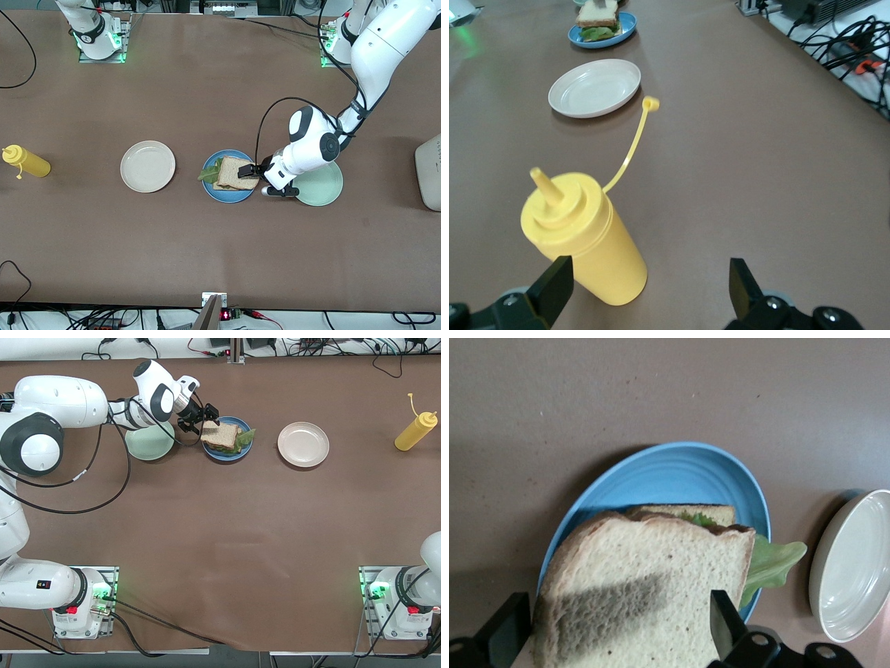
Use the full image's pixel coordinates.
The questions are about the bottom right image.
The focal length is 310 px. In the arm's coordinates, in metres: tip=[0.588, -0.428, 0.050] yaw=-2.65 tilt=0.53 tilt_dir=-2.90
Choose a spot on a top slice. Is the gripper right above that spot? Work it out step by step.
Top slice: at (639, 598)
Going straight down, the gripper lands at: (619, 595)
Gap right in the image ≈ 0.013 m
Gap up in the image ≈ -0.006 m
Image right, in the arm's axes = (cos(yaw), sin(yaw)) = (cos(-2.65), sin(-2.65)) = (-0.882, -0.472)
Image up, in the arm's axes = (-sin(yaw), cos(yaw)) = (0.472, -0.882)
Move = gap right × image right + gap up × image up = 0.013 × (-0.882, -0.472) + (-0.006) × (0.472, -0.882) = (-0.014, -0.001) m
New position = tip + move = (0.588, -0.428) + (-0.014, -0.001) = (0.574, -0.429) m
Distance to move = √((-0.014)² + (-0.001)²) = 0.014 m
Lined up (within 0.02 m)? 0.014 < 0.02, so yes
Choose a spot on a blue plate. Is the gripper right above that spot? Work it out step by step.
Blue plate: at (686, 474)
Going straight down, the gripper lands at: (619, 595)
Gap right in the image ≈ 0.080 m
Gap up in the image ≈ 0.051 m
Image right, in the arm's axes = (cos(yaw), sin(yaw)) = (cos(-2.65), sin(-2.65)) = (-0.882, -0.472)
Image up, in the arm's axes = (-sin(yaw), cos(yaw)) = (0.472, -0.882)
Move = gap right × image right + gap up × image up = 0.080 × (-0.882, -0.472) + 0.051 × (0.472, -0.882) = (-0.046, -0.083) m
New position = tip + move = (0.588, -0.428) + (-0.046, -0.083) = (0.542, -0.511) m
Distance to move = √((-0.046)² + (-0.083)²) = 0.095 m
Lined up (within 0.02 m)? 0.095 ≥ 0.02, so no
